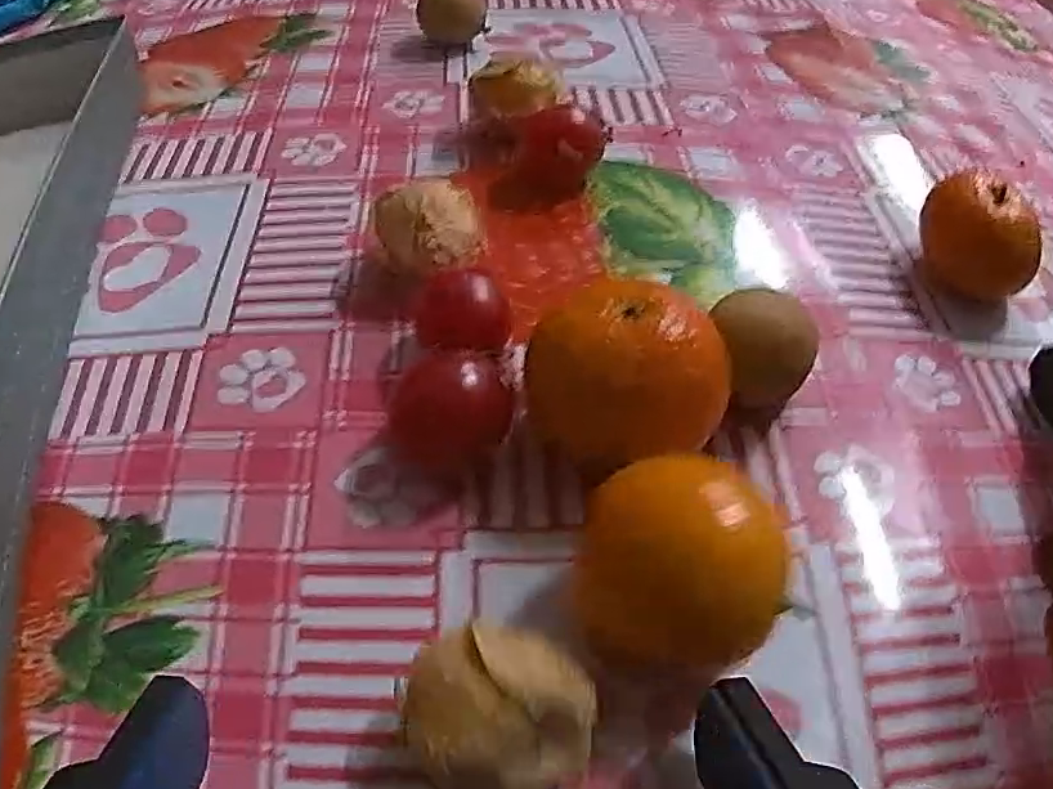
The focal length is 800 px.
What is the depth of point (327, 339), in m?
0.178
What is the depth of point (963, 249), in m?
0.171
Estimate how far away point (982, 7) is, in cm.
33.6
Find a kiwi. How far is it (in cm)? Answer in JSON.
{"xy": [765, 346], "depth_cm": 15.1}
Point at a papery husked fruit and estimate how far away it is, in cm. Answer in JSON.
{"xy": [501, 718], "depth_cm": 10.7}
